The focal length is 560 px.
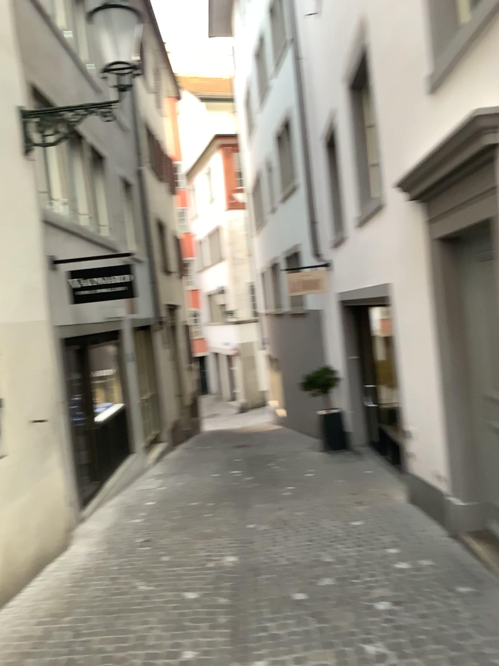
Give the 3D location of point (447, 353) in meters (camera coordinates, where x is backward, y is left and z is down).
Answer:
(-4.38, -1.55, 0.18)

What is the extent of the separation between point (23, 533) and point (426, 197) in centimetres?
403

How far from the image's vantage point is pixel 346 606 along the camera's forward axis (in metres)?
3.48

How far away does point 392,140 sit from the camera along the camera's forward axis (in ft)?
15.7

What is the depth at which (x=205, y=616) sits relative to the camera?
3547 mm

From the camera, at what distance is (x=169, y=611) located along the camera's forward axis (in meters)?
3.65

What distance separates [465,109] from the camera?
11.0 feet

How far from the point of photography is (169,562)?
178 inches

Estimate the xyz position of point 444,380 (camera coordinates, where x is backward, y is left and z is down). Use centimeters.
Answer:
(-439, -153, 38)

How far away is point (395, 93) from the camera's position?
4617mm

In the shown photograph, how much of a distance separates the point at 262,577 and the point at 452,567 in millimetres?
1343

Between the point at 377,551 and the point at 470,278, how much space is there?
2.21 meters

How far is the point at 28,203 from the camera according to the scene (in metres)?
4.87

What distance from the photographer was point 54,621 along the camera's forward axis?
3.59 metres

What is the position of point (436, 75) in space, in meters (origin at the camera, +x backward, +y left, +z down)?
(-3.81, -1.27, -1.74)
